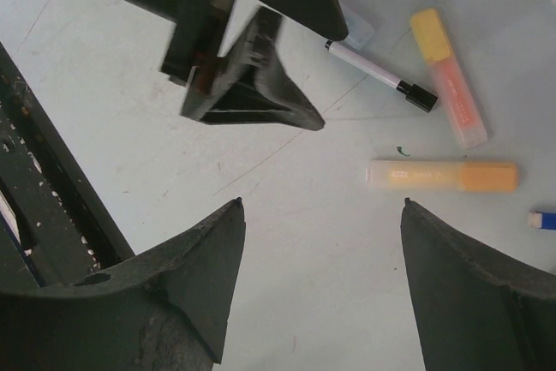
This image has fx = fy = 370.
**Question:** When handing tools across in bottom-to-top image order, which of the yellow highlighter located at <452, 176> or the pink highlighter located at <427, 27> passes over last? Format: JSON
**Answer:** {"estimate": "the pink highlighter"}

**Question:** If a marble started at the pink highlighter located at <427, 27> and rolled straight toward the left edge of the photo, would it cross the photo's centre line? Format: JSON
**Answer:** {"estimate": "yes"}

